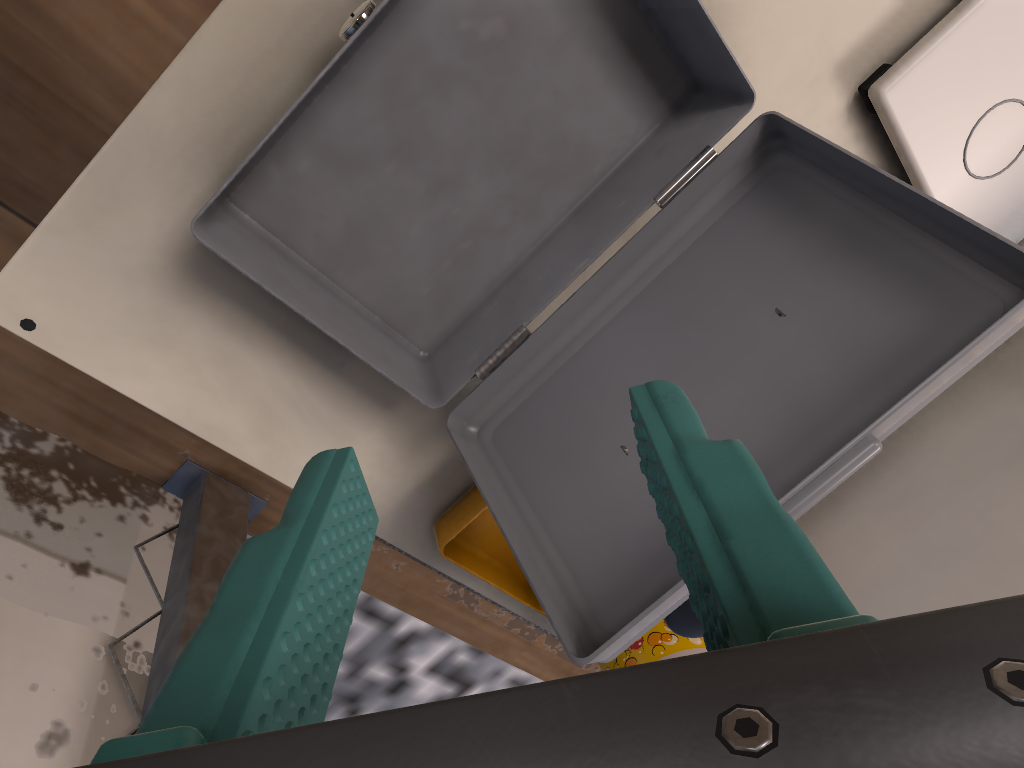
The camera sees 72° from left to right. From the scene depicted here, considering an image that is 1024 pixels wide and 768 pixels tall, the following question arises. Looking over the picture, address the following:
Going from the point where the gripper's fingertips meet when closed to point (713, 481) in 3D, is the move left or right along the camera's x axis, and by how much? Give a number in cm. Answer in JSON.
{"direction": "right", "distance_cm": 3.4}

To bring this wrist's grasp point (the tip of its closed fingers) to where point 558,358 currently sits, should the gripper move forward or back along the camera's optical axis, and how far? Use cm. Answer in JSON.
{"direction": "forward", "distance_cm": 26.3}

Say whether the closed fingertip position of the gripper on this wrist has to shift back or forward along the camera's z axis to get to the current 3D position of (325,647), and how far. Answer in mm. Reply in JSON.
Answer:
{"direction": "back", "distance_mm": 38}

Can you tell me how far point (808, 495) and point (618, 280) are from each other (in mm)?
170

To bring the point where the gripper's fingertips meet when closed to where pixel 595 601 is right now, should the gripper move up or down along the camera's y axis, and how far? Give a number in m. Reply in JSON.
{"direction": "down", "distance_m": 0.091}

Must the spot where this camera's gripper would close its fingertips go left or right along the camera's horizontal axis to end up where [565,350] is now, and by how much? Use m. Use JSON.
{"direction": "right", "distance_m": 0.035}

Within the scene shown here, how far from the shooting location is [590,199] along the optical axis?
1.385 feet

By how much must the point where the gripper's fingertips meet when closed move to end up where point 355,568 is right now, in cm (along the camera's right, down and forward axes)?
(-2.7, 2.0, -1.7)

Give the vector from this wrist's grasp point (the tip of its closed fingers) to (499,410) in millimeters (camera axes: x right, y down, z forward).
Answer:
(-5, 1, 273)

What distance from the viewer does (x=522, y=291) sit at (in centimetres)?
42.0

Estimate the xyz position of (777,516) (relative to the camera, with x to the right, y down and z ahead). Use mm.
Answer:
(37, 18, 96)

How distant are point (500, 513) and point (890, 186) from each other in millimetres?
246

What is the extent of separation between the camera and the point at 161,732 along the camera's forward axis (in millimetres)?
81

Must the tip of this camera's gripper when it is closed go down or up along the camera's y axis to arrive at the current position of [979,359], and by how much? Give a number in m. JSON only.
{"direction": "up", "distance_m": 0.026}

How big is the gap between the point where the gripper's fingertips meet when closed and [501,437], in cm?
26.7

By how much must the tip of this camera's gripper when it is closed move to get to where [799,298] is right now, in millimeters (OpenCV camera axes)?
(145, -58, 193)

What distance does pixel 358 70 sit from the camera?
14.06 inches

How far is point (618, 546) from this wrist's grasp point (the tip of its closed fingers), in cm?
21.3

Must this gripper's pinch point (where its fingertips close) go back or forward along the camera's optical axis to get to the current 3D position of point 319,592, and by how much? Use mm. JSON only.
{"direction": "back", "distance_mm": 36}
